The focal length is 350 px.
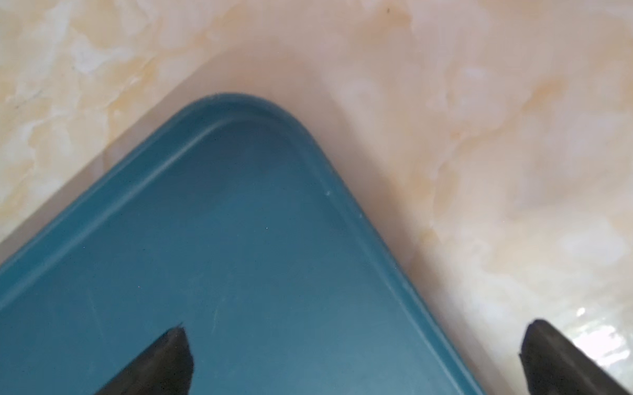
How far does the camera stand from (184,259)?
153 millimetres

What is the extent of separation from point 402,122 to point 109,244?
12.9cm

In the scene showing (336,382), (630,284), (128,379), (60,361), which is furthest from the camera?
(60,361)

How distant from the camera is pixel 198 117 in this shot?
140mm

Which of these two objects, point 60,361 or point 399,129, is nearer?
point 399,129

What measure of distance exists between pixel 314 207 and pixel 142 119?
0.08 m

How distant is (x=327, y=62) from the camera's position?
0.13 m

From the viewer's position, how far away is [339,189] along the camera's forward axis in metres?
0.13

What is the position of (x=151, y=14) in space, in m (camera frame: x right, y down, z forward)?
(-0.065, -0.068, 0.141)

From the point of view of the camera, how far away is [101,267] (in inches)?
6.44

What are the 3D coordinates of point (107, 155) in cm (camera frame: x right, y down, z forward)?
(-8.5, -1.8, 15.7)

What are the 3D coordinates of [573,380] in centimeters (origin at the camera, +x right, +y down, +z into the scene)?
(5.8, 3.8, 7.8)

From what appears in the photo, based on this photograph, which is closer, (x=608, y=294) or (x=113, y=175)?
(x=608, y=294)

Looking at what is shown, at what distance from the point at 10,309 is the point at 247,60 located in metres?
0.15

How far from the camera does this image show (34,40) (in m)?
0.16

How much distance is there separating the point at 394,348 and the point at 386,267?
29 mm

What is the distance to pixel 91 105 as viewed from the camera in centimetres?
15.5

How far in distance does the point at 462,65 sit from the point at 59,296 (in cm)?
18.7

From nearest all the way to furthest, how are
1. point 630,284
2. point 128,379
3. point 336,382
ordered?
point 128,379 → point 630,284 → point 336,382

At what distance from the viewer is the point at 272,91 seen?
0.13m

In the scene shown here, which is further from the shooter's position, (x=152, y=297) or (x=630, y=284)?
(x=152, y=297)

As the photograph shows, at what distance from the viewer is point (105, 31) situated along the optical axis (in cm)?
14.7

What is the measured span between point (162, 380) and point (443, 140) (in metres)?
0.10
